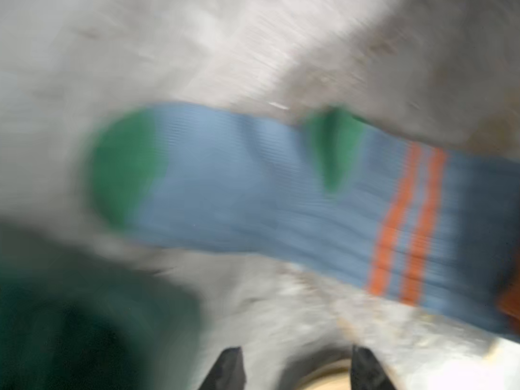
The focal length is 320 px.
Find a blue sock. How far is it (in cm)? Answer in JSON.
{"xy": [295, 200], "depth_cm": 21.9}
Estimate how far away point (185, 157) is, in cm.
23.1
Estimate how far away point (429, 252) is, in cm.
20.3
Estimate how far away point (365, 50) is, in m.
0.23
